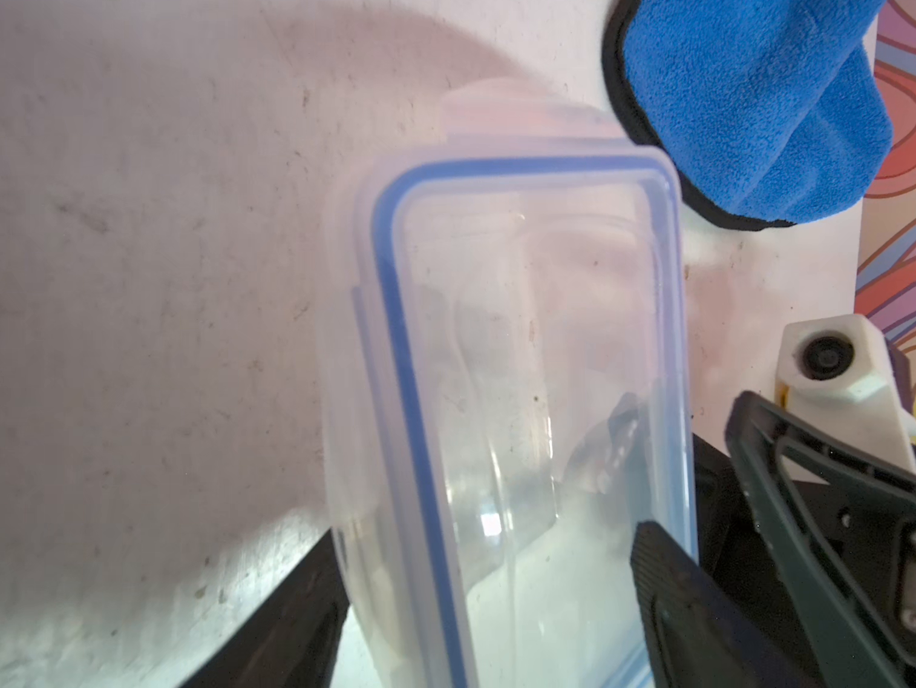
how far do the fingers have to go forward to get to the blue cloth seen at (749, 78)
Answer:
15.0 centimeters in the pointing direction.
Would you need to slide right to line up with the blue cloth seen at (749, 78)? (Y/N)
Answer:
Y
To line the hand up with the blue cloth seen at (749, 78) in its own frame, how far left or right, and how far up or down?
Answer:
Go 11.8 centimeters to the right and 9.6 centimeters up.
